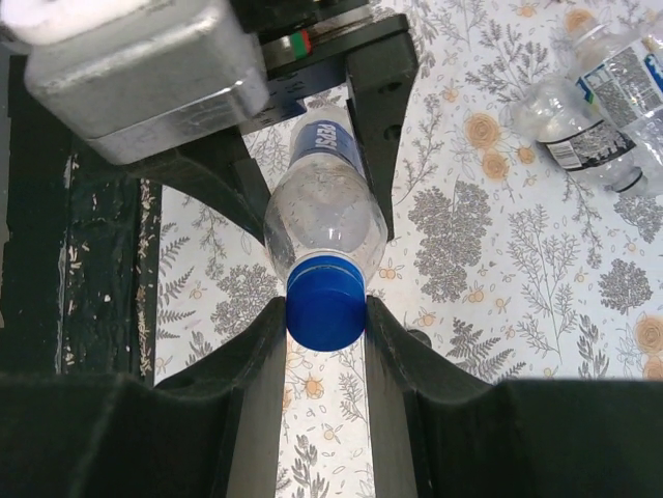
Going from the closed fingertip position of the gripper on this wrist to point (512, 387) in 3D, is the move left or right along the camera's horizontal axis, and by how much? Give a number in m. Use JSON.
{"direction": "right", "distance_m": 0.016}

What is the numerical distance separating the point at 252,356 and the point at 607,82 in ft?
1.54

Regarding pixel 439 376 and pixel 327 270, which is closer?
pixel 439 376

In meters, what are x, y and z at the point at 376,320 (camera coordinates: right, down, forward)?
(0.013, 0.019, 0.116)

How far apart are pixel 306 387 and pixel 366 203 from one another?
26.7cm

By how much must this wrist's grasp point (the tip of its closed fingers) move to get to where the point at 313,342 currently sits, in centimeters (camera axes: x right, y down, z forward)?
(-0.5, 1.4, 0.1)

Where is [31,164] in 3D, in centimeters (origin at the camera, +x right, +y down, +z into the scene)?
(-29.4, -8.7, 39.4)

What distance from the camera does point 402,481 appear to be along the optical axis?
0.229ft

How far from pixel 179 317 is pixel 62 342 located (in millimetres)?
111

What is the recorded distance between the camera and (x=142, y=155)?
0.09m

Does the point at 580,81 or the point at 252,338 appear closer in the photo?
the point at 252,338

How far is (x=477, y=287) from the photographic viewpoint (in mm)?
425

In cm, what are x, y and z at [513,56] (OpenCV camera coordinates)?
(20.5, -22.2, 45.5)

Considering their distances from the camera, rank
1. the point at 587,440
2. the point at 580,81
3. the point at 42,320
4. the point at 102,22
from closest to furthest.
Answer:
the point at 587,440
the point at 102,22
the point at 42,320
the point at 580,81

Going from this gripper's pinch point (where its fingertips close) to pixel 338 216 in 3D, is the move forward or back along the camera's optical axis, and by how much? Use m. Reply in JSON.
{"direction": "forward", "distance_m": 0.025}

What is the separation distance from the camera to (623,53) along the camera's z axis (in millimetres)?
392

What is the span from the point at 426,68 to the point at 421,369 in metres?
0.43

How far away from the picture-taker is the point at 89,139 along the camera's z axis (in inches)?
3.30

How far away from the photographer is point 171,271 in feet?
1.30

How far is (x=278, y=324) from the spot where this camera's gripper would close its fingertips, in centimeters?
3.7

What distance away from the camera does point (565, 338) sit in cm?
42.9

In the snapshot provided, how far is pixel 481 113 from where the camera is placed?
44.4cm

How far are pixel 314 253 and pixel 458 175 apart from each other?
1.045 feet

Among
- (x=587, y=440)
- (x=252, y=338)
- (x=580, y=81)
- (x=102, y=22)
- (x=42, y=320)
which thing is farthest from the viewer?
(x=580, y=81)

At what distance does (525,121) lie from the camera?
41.9cm

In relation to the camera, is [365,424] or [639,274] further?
[639,274]

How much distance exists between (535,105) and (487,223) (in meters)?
0.12
